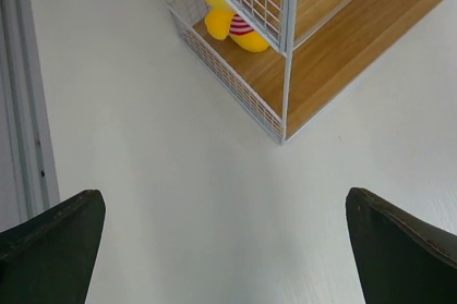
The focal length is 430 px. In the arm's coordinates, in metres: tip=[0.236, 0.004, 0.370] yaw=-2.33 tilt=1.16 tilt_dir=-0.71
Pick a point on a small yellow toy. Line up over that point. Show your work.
Small yellow toy: pixel (223, 22)
Going straight down, the gripper lands at: (264, 250)
Offset right in the picture ≈ -0.034 m
Offset up in the picture ≈ 0.235 m
Picture right, in the arm's axes = (cos(yaw), sin(yaw)) = (cos(-2.33), sin(-2.33)) = (-0.688, -0.725)
Picture up, in the arm's axes = (-sin(yaw), cos(yaw)) = (0.725, -0.688)
Move = offset right × picture right + offset up × picture up = -0.034 × (-0.688, -0.725) + 0.235 × (0.725, -0.688) = (0.194, -0.137) m
Goal = tip + move = (0.236, 0.004) + (0.194, -0.137) = (0.430, -0.133) m
Length of the move = √(0.194² + (-0.137)²) = 0.237 m
Lined up to begin with (within 0.02 m)? 0.237 ≥ 0.02, so no
